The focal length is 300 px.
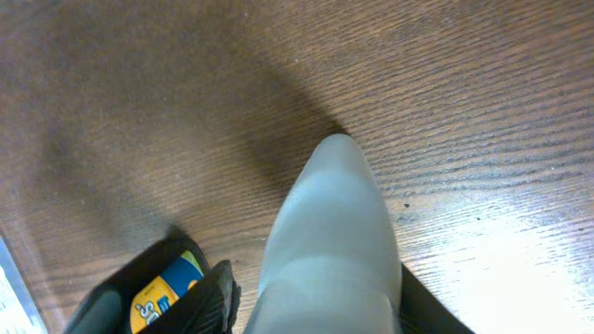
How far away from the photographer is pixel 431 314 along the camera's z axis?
0.205 feet

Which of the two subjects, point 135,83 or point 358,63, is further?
point 135,83

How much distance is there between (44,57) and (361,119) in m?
0.181

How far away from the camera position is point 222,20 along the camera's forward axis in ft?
0.491

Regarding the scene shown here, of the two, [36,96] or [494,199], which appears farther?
[36,96]

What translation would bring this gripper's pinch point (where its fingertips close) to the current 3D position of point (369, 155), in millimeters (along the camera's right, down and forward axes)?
(38, -40, 55)

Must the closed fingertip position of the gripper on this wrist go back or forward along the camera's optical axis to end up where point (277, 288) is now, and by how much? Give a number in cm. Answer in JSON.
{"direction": "back", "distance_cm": 2.2}

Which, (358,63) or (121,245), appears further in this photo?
(121,245)

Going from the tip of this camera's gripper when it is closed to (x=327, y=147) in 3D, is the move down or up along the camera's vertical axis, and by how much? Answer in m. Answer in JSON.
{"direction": "up", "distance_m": 0.043}

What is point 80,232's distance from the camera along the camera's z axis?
0.625 ft

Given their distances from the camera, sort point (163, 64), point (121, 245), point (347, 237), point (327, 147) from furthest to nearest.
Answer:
point (121, 245), point (163, 64), point (327, 147), point (347, 237)

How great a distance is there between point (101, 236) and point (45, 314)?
81 millimetres

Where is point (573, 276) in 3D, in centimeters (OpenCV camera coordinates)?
(13.6, 5.4, 14.6)

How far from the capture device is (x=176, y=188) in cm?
17.3

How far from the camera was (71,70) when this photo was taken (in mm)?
169

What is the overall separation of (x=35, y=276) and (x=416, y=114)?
0.263 m

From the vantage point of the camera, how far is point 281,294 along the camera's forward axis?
0.070 metres

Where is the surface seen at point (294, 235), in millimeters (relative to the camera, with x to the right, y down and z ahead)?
(0, 20, 87)

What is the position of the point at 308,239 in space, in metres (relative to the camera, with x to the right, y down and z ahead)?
(0.004, 0.020, 0.082)

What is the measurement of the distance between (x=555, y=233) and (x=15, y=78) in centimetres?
30.4

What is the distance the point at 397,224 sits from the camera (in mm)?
155

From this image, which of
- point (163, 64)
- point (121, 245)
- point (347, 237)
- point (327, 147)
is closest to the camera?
point (347, 237)

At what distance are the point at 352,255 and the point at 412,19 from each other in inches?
4.47

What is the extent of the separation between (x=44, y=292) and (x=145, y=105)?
0.513 feet

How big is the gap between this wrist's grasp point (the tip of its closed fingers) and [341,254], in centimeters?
2.5

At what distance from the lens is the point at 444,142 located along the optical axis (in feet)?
0.471

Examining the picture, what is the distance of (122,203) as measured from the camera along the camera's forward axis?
0.593ft
